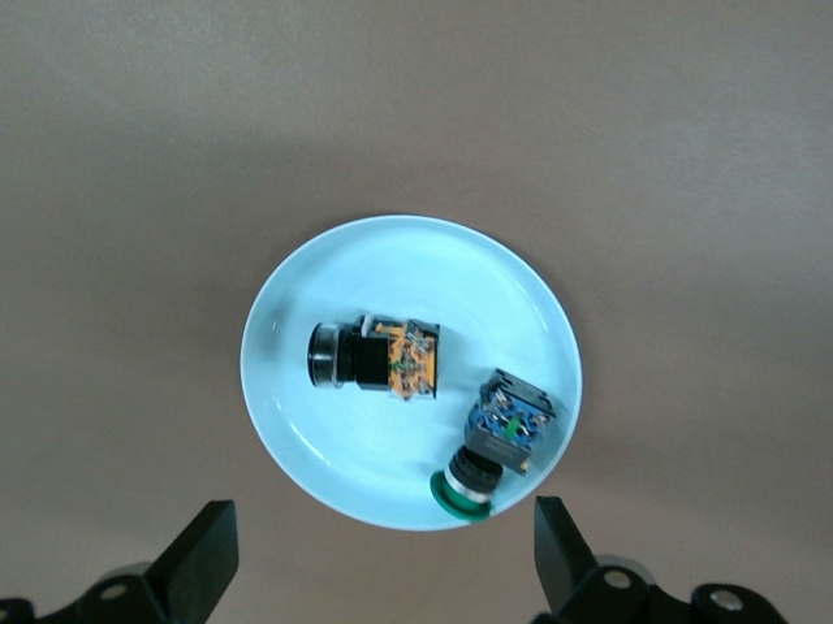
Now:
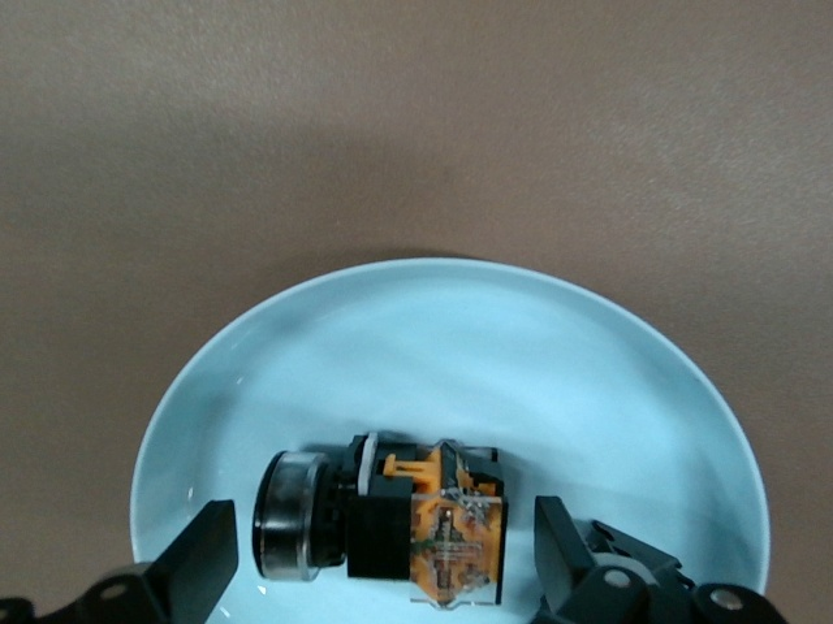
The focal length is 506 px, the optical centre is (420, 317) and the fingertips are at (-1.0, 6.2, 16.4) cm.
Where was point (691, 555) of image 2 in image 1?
[548, 387]
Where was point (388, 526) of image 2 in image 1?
[376, 353]
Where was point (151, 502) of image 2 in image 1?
[251, 351]
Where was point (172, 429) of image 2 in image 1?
[262, 313]
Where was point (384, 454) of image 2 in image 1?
[376, 324]
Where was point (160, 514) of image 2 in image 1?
[256, 358]
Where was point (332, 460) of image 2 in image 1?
[348, 327]
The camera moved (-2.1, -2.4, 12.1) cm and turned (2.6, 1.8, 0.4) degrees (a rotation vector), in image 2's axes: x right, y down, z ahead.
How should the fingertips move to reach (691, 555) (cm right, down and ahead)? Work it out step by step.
Same point in image 1: (548, 387)
Lens distortion: small
With the camera's turn undone = (548, 387) rotated by (-2.6, -1.8, -0.4) degrees = (533, 409)
Parallax in x = 533 - 691 = -158 px
Pixels from centre = 533 - 420 = 113 px
Depth = (focal length * move right - pixels from centre * move ahead) / parallax = (506 * (-2.1) - 113 * 12.1) / (-158) = (-1062.6 - 1367.3) / (-158) = -2429.9 / (-158) = 15.4 cm
Right of the camera: about 8.4 cm
Down from the camera: about 7.3 cm
From the fingertips = (right, down, depth) - fingertips = (8.4, 7.3, 15.4) - (-1.0, 6.2, 16.4) = (9.4, 1.1, -1.0) cm
Between the fingers? no
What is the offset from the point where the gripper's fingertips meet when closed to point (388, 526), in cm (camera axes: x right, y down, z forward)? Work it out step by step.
Same point in image 1: (376, 353)
Lens distortion: small
With the camera's turn undone = (376, 353) rotated by (-2.6, -1.8, -0.4) degrees = (360, 377)
Parallax in y = 377 - 526 = -149 px
Pixels from centre = 377 - 317 = 60 px
Depth = (focal length * move down - pixels from centre * move ahead) / parallax = (506 * (-2.4) - 60 * 12.1) / (-149) = (-1214.4 - 726) / (-149) = -1940.4 / (-149) = 13.0 cm
Right of the camera = (x - centre x) * depth / focal length = (388 - 420) * 13.0 / 506 = -0.8 cm
Down from the camera = (y - centre y) * depth / focal length = (526 - 317) * 13.0 / 506 = 5.4 cm
From the fingertips = (right, down, depth) - fingertips = (-0.8, 5.4, 13.0) - (-1.0, 6.2, 16.4) = (0.2, -0.8, -3.4) cm
Between the fingers? maybe
